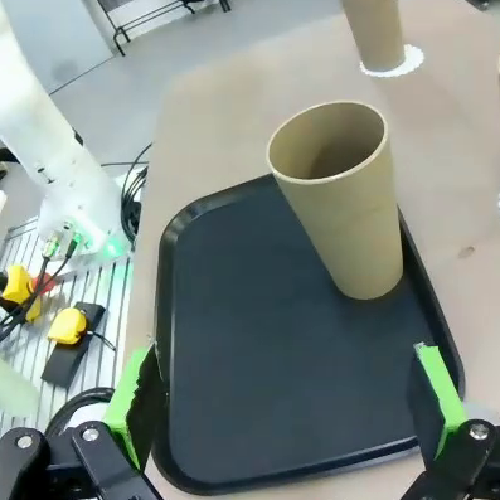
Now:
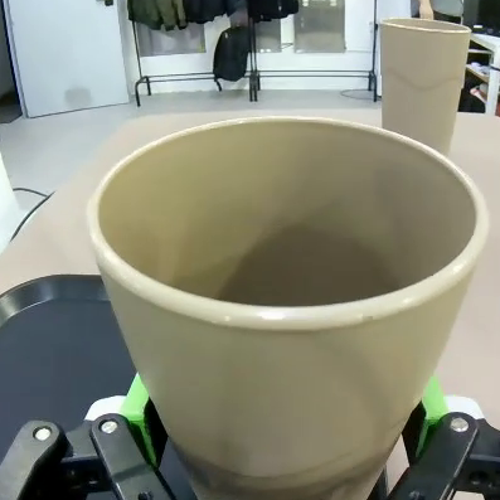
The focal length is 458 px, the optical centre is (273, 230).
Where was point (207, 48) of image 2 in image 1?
out of view
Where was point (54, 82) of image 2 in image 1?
[39, 67]
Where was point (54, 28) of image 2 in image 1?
[19, 21]
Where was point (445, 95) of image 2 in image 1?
[387, 8]
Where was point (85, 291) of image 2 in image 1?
[216, 202]
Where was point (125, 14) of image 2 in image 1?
out of view
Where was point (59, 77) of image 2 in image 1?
[41, 61]
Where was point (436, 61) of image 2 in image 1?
out of view
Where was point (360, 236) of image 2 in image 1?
[356, 126]
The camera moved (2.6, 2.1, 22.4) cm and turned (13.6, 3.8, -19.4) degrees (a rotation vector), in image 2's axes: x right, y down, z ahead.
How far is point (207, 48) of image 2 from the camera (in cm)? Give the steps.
Same point in image 1: out of view, so can't triangulate
Depth ≈ 368.5 cm
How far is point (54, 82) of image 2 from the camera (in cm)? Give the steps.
Same point in image 1: (39, 67)
Lens distortion: too large to triangulate
Depth ≈ 360.5 cm
